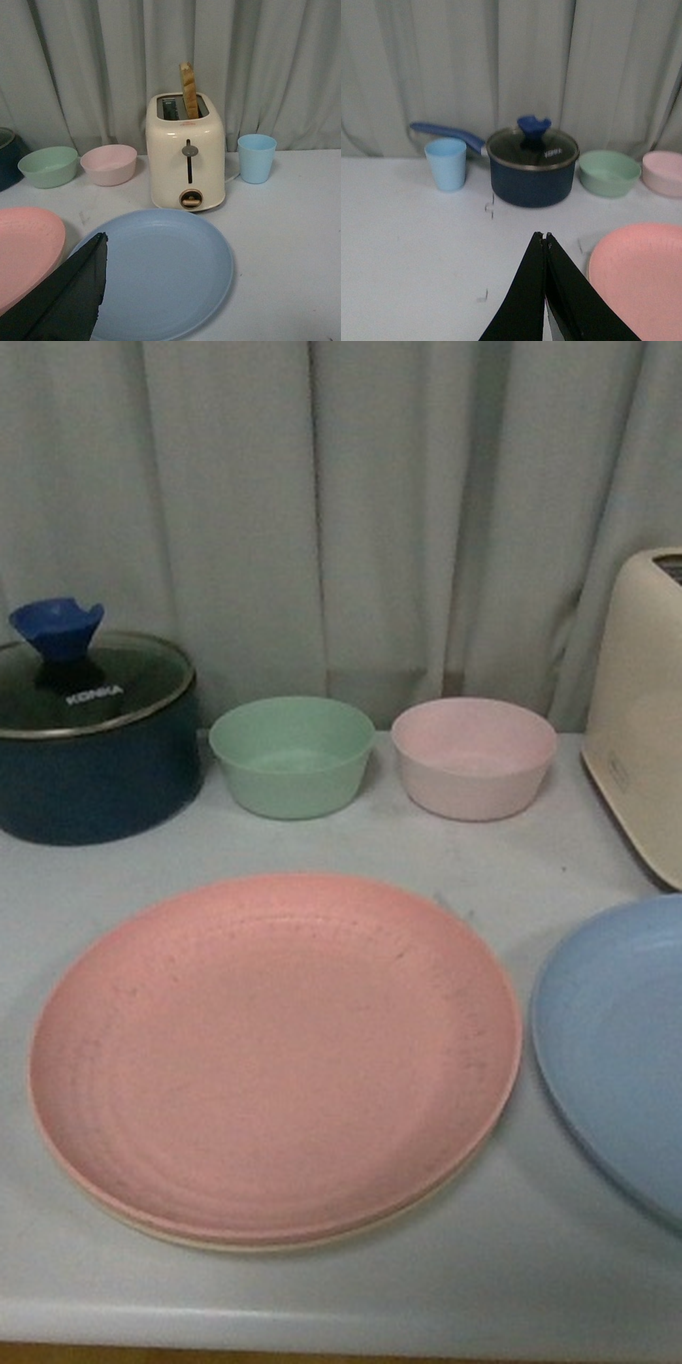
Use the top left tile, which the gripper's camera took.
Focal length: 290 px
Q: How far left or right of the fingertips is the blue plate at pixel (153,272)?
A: I'd say 6.0 cm to the left.
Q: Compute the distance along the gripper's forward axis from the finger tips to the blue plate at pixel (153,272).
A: About 20.1 cm.
